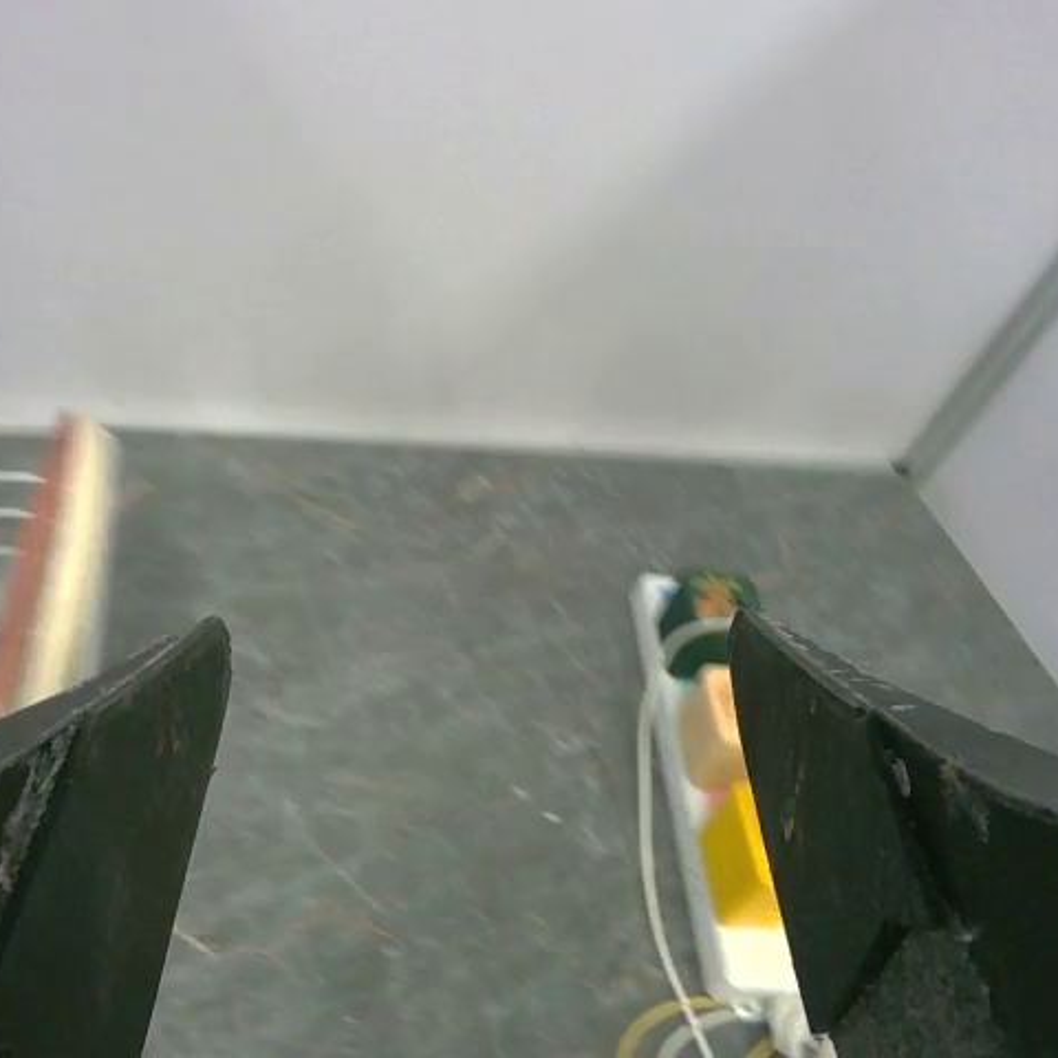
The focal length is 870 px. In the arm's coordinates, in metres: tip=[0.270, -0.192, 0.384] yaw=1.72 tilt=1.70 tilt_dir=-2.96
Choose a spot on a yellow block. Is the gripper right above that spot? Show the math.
Yellow block: pixel (735, 858)
Where the gripper would land: below the picture
Error right in the picture ~ 0.231 m
Error up in the picture ~ 0.138 m
Picture right, in the arm's axes = (cos(yaw), sin(yaw)) = (cos(1.72), sin(1.72)) = (-0.149, 0.989)
Picture up, in the arm's axes = (-sin(yaw), cos(yaw)) = (-0.989, -0.149)
Move = error right * picture right + error up * picture up = 0.231 * (-0.149, 0.989) + 0.138 * (-0.989, -0.149) = (-0.171, 0.208) m
Goal = tip + move = (0.270, -0.192) + (-0.171, 0.208) = (0.099, 0.016) m
Distance to move = sqrt((-0.171)**2 + 0.208**2) = 0.269 m
Lined up (within 0.02 m)? 0.269 >= 0.02, so no
